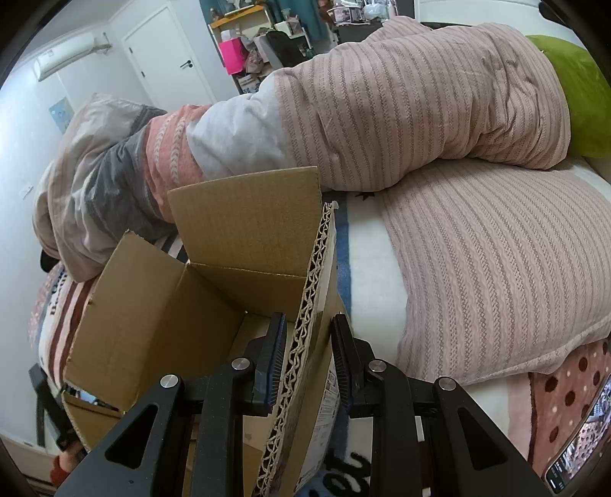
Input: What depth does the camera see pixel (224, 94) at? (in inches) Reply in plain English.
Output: From the lens, pixel (224, 94) is about 91.5in away.
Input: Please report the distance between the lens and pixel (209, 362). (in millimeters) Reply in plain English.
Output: Seen from the camera, pixel (209, 362) lies at a depth of 218mm.
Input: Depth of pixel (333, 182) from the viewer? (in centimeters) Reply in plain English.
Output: In camera coordinates, pixel (333, 182) has a depth of 27.6cm.
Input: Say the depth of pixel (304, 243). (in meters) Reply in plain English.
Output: Measured from the camera, pixel (304, 243) is 0.137m away.
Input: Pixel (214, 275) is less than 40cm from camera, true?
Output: Yes.
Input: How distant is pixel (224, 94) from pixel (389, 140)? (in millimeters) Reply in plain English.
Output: Pixel (389, 140) and pixel (224, 94) sit about 3120mm from each other.
